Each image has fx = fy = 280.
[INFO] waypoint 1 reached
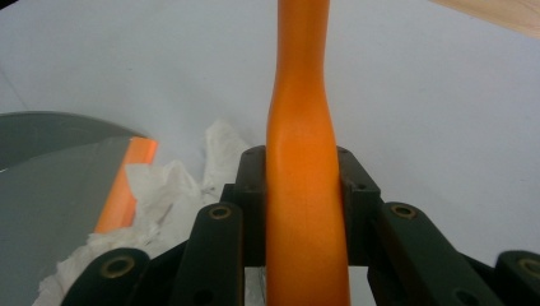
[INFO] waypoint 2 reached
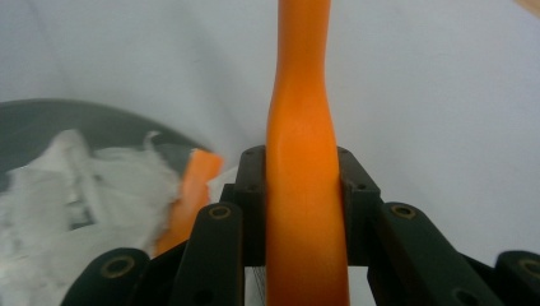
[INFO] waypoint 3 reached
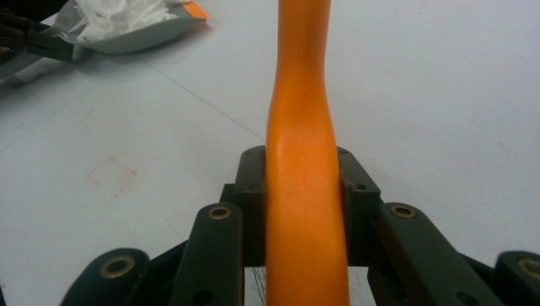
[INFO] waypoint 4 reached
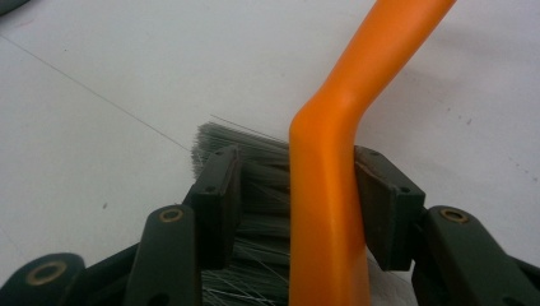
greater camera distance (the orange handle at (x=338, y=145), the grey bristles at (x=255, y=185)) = grey bristles
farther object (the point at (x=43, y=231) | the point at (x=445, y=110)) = point at (x=43, y=231)
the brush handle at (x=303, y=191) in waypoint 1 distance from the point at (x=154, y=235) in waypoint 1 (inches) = 4.6
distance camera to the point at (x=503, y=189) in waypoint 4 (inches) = 4.1
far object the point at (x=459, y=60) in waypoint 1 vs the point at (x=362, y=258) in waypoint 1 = point at (x=459, y=60) in waypoint 1
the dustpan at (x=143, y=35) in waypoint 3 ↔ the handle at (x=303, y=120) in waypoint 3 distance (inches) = 11.2
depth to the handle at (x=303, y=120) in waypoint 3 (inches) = 3.7
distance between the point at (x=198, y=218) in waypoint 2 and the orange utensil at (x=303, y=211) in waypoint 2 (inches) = 1.1
